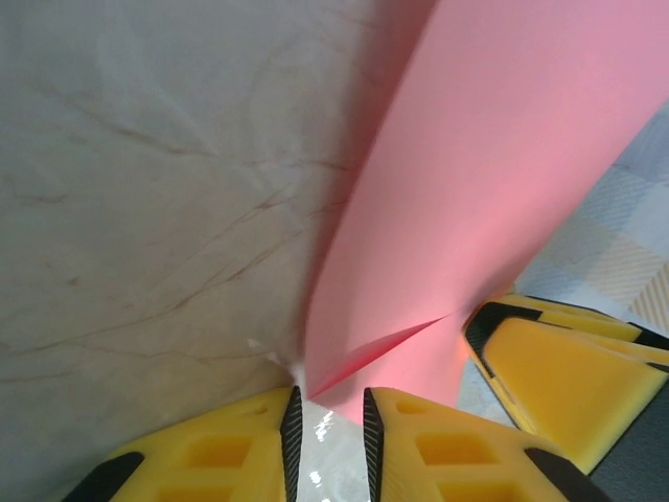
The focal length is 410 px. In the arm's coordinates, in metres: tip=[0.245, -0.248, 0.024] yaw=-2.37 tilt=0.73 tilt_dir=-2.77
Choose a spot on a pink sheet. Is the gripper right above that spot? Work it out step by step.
Pink sheet: at (524, 94)
Spot straight below the gripper: (316, 390)
Error right in the image ≈ 0.054 m
Error up in the image ≈ 0.057 m
Image right, in the arm's axes = (cos(yaw), sin(yaw)) = (cos(-2.37), sin(-2.37)) = (-0.717, -0.697)
Image up, in the arm's axes = (-sin(yaw), cos(yaw)) = (0.697, -0.717)
Move = error right × image right + error up × image up = 0.054 × (-0.717, -0.697) + 0.057 × (0.697, -0.717) = (0.001, -0.079) m
Target = tip + move = (0.245, -0.248) + (0.001, -0.079) = (0.246, -0.327) m
Distance to move = √(0.001² + (-0.079)²) = 0.079 m
Lined up (within 0.02 m)? 0.079 ≥ 0.02, so no
